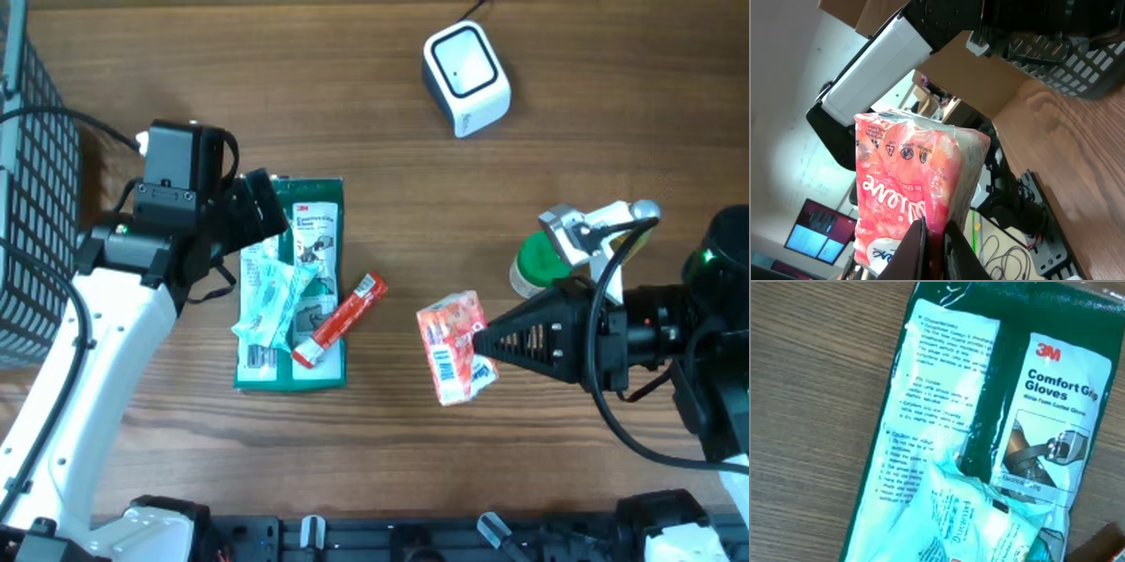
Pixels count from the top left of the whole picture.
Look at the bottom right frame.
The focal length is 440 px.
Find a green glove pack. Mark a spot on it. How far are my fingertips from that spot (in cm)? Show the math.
Where the fingertips would meet: at (962, 517), depth: about 9.5 cm
Green glove pack: at (1003, 411), depth: about 25.5 cm
Forward = object depth - fingertip depth = 25.5 - 9.5 = 16.0 cm
Right of the fingertips: about 2.3 cm
Down from the fingertips: about -0.6 cm
Total distance = sqrt(forward^2 + right^2 + down^2) = sqrt(16.0^2 + 2.3^2 + (-0.6)^2) = 16.2 cm
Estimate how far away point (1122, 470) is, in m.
0.281
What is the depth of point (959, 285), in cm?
25.7
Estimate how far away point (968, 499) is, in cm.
21.4
